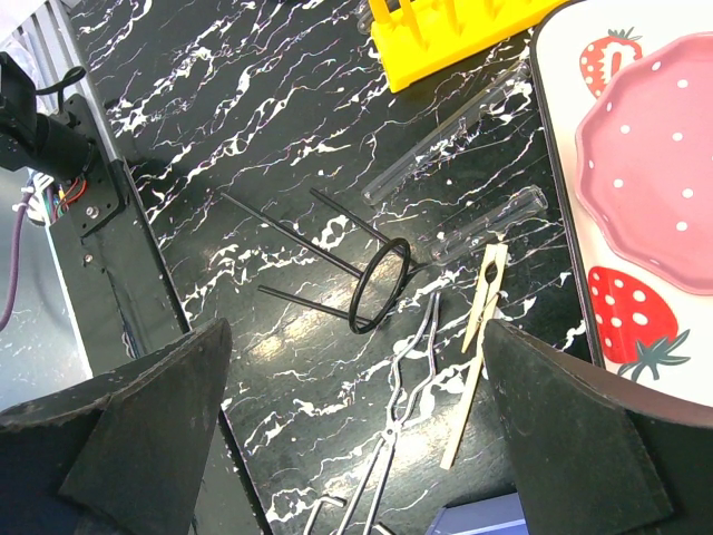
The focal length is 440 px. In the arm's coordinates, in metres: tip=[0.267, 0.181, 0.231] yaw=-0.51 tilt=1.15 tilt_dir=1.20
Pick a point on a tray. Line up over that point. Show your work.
Tray: pixel (647, 309)
Going straight down, the gripper lands at: (442, 362)
Error right in the picture ≈ 0.150 m
Error up in the picture ≈ 0.031 m
Picture right, in the arm's axes = (cos(yaw), sin(yaw)) = (cos(-0.51), sin(-0.51)) = (0.873, -0.488)
Picture up, in the arm's axes = (-sin(yaw), cos(yaw)) = (0.488, 0.873)
Move = error right × picture right + error up × picture up = 0.150 × (0.873, -0.488) + 0.031 × (0.488, 0.873) = (0.146, -0.046) m
New position = tip + move = (0.267, 0.181) + (0.146, -0.046) = (0.413, 0.135) m
Length of the move = √(0.146² + (-0.046)²) = 0.153 m
Lined up before the move (within 0.02 m)? 0.153 ≥ 0.02, so no
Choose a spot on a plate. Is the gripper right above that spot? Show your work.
Plate: pixel (644, 138)
Going straight down, the gripper lands at: (442, 362)
Error right in the picture ≈ 0.165 m
Error up in the picture ≈ 0.159 m
Picture right, in the arm's axes = (cos(yaw), sin(yaw)) = (cos(-0.51), sin(-0.51)) = (0.873, -0.488)
Picture up, in the arm's axes = (-sin(yaw), cos(yaw)) = (0.488, 0.873)
Move = error right × picture right + error up × picture up = 0.165 × (0.873, -0.488) + 0.159 × (0.488, 0.873) = (0.222, 0.058) m
New position = tip + move = (0.267, 0.181) + (0.222, 0.058) = (0.489, 0.239) m
Length of the move = √(0.222² + 0.058²) = 0.229 m
Lined up (within 0.02 m)? 0.229 ≥ 0.02, so no
